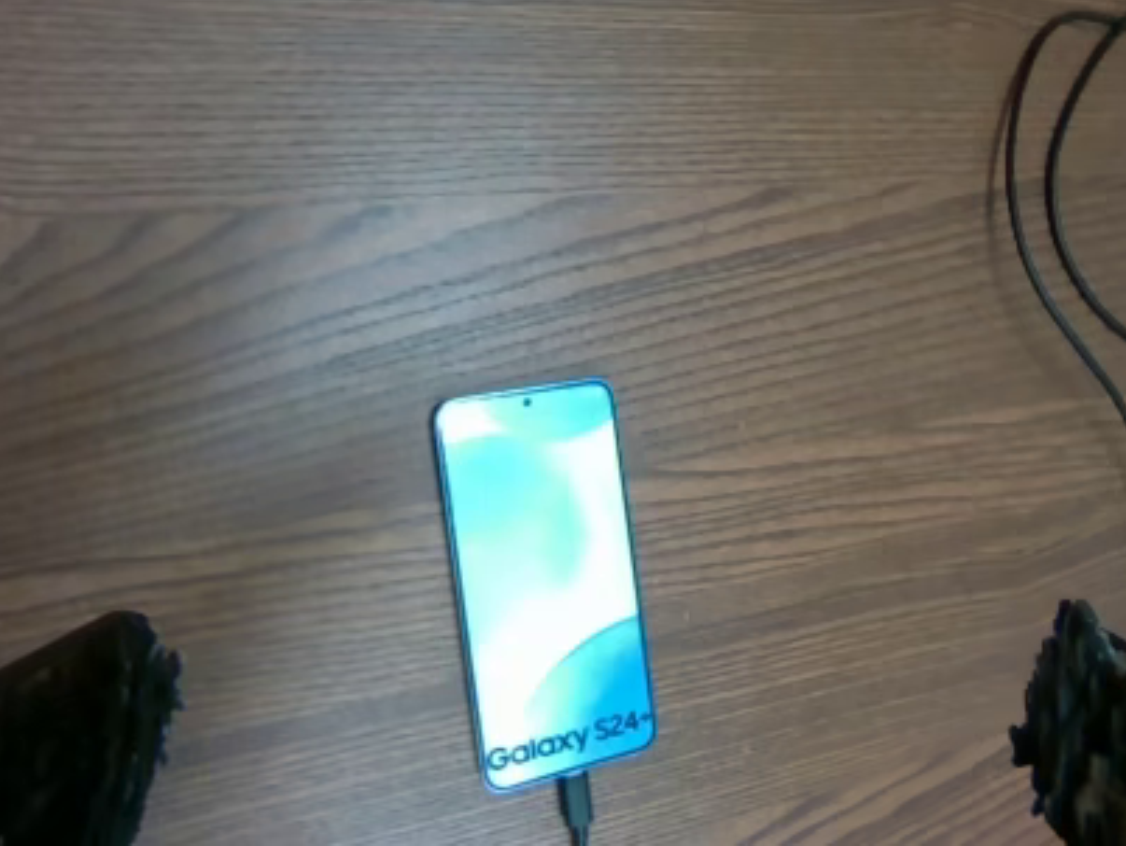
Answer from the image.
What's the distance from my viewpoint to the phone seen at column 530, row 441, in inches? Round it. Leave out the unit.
15

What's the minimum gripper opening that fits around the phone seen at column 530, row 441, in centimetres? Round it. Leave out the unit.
7

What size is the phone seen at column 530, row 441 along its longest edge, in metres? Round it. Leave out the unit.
0.16

